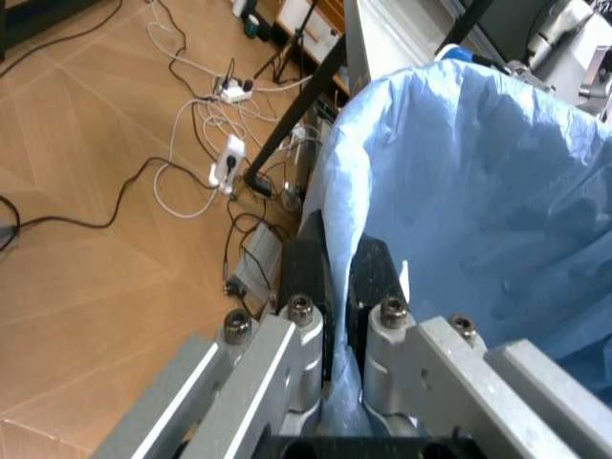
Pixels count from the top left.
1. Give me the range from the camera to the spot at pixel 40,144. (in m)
approx. 0.907 meters
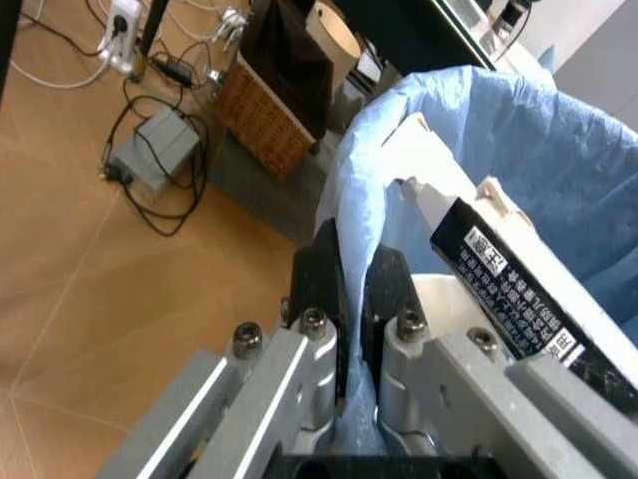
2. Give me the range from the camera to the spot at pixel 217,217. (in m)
approx. 1.063 meters
